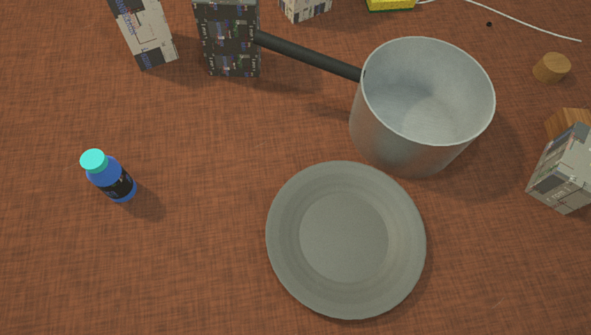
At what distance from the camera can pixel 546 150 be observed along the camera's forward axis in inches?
24.59

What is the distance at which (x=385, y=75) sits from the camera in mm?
655

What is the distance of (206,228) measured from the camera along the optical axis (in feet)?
1.805

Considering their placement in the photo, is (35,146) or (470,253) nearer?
(470,253)

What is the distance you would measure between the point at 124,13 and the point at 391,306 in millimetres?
579

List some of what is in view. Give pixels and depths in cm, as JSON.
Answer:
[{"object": "box", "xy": [229, 36], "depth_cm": 58.7}, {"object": "bottle", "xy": [108, 175], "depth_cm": 49.3}, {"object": "cylinder", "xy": [551, 68], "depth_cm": 67.7}, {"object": "plate", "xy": [346, 239], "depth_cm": 54.9}]

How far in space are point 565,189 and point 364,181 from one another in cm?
29.5

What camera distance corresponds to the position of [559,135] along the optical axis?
0.612 meters

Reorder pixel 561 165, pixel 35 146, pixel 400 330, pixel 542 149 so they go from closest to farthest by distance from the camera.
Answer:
1. pixel 400 330
2. pixel 561 165
3. pixel 35 146
4. pixel 542 149

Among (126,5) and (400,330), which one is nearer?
(400,330)

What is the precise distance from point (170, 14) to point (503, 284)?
75.9cm

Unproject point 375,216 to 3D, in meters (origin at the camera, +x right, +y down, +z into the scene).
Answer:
(0.124, 0.076, 0.567)

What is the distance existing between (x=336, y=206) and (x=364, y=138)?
11.5 cm

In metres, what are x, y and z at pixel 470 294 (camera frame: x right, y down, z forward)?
(0.252, 0.182, 0.527)

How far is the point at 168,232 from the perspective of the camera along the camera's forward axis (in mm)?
545

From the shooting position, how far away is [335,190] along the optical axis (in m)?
0.581

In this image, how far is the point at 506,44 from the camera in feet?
2.443

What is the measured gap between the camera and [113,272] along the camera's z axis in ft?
1.694
